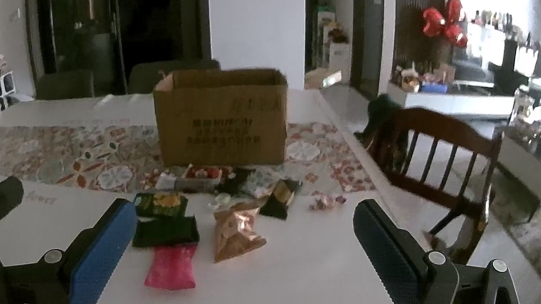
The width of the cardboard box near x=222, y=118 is 22.7 centimetres.
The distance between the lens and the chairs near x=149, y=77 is 96.6 centimetres.
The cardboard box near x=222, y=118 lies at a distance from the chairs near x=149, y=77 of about 63.6 centimetres.
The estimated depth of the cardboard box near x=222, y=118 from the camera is 44.8 centimetres.
